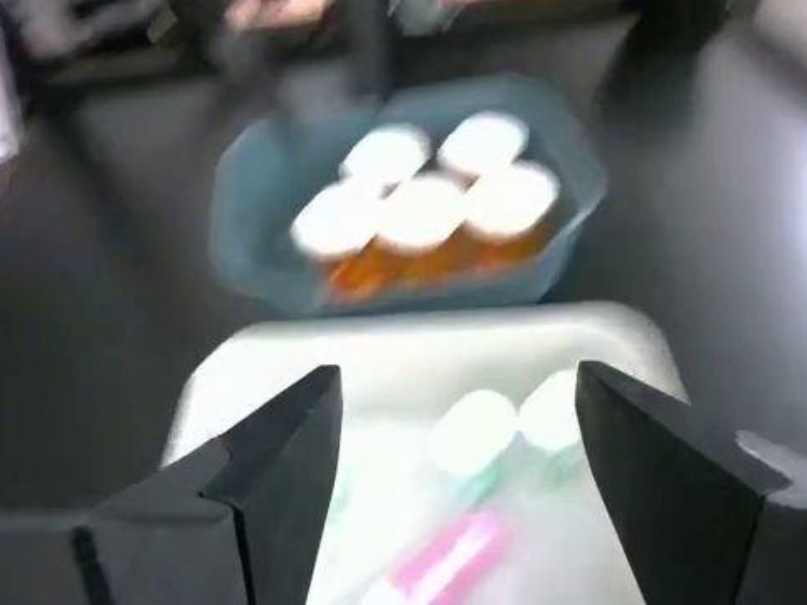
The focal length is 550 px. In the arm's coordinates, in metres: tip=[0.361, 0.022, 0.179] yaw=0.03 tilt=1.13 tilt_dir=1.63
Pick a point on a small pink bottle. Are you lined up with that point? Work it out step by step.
Small pink bottle: at (434, 580)
Going straight down, the gripper lands: below the picture
Offset right in the picture ~ -0.015 m
Offset up in the picture ~ 0.010 m
Picture right, in the arm's axes = (cos(yaw), sin(yaw)) = (cos(0.03), sin(0.03)) = (1.000, 0.030)
Picture up, in the arm's axes = (-sin(yaw), cos(yaw)) = (-0.030, 1.000)
Move = offset right * picture right + offset up * picture up = -0.015 * (1.000, 0.030) + 0.010 * (-0.030, 1.000) = (-0.015, 0.010) m
New position = tip + move = (0.361, 0.022) + (-0.015, 0.010) = (0.346, 0.032) m
Distance to move = sqrt((-0.015)**2 + 0.010**2) = 0.018 m
Lined up (within 0.02 m)? 0.018 < 0.02, so yes
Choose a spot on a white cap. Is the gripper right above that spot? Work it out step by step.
White cap: at (513, 194)
Going straight down, the gripper lands: below the picture
Offset right in the picture ~ 0.038 m
Offset up in the picture ~ 0.199 m
Picture right, in the arm's axes = (cos(yaw), sin(yaw)) = (cos(0.03), sin(0.03)) = (1.000, 0.030)
Picture up, in the arm's axes = (-sin(yaw), cos(yaw)) = (-0.030, 1.000)
Move = offset right * picture right + offset up * picture up = 0.038 * (1.000, 0.030) + 0.199 * (-0.030, 1.000) = (0.032, 0.200) m
New position = tip + move = (0.361, 0.022) + (0.032, 0.200) = (0.393, 0.222) m
Distance to move = sqrt(0.032**2 + 0.200**2) = 0.203 m
Lined up (within 0.02 m)? 0.203 >= 0.02, so no
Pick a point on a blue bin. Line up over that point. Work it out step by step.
Blue bin: at (281, 158)
Going straight down, the gripper lands: below the picture
Offset right in the picture ~ -0.110 m
Offset up in the picture ~ 0.260 m
Picture right, in the arm's axes = (cos(yaw), sin(yaw)) = (cos(0.03), sin(0.03)) = (1.000, 0.030)
Picture up, in the arm's axes = (-sin(yaw), cos(yaw)) = (-0.030, 1.000)
Move = offset right * picture right + offset up * picture up = -0.110 * (1.000, 0.030) + 0.260 * (-0.030, 1.000) = (-0.118, 0.257) m
New position = tip + move = (0.361, 0.022) + (-0.118, 0.257) = (0.243, 0.279) m
Distance to move = sqrt((-0.118)**2 + 0.257**2) = 0.283 m
Lined up to begin with (within 0.02 m)? 0.283 >= 0.02, so no
